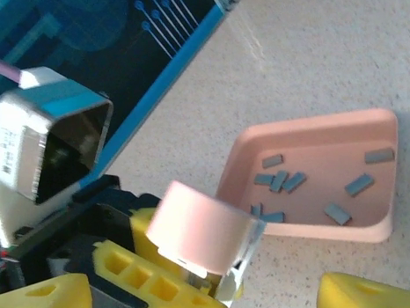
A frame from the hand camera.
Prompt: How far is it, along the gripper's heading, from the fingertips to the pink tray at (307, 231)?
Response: 19.0 cm

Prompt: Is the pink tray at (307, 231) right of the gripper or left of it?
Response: right

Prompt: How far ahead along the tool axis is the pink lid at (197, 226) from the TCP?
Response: 2.8 cm

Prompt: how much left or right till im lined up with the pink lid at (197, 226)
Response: 0.2 cm to the left

